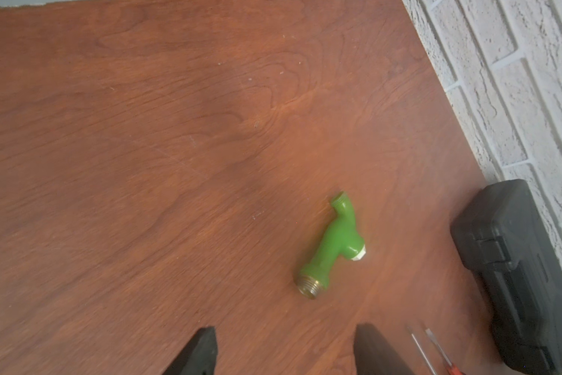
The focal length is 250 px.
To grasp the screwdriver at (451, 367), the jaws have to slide right.
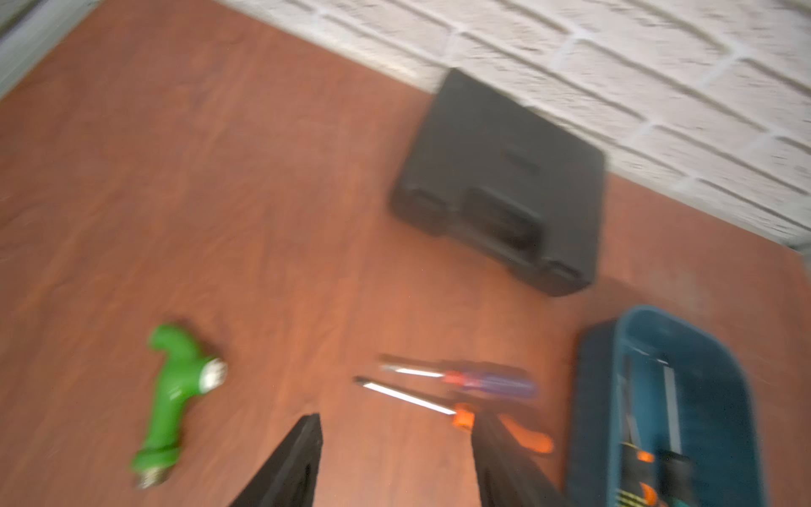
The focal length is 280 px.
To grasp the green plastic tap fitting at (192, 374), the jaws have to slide left.
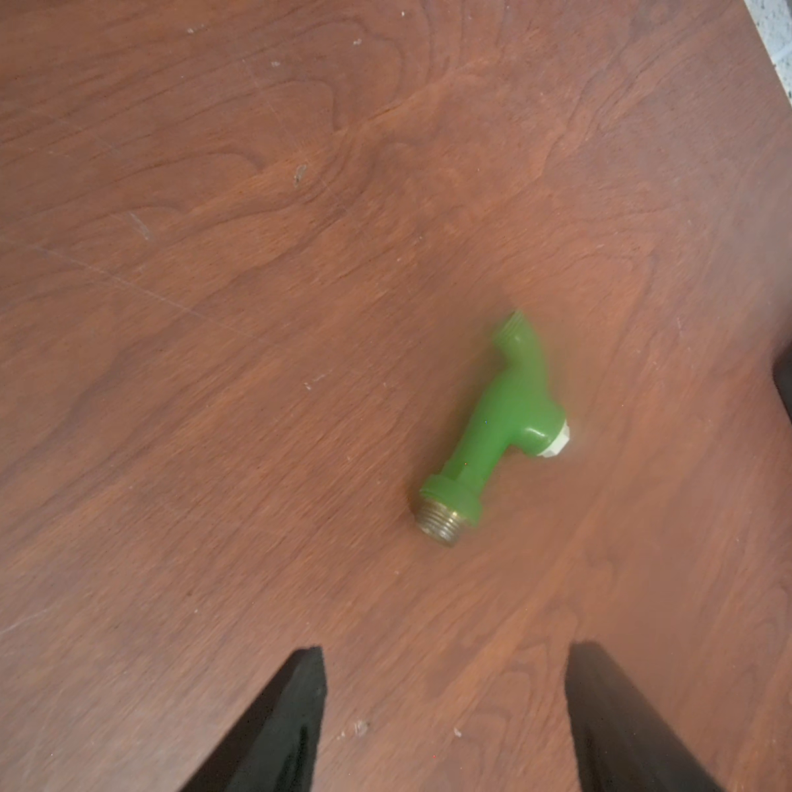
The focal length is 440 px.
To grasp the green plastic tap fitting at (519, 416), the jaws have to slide right.
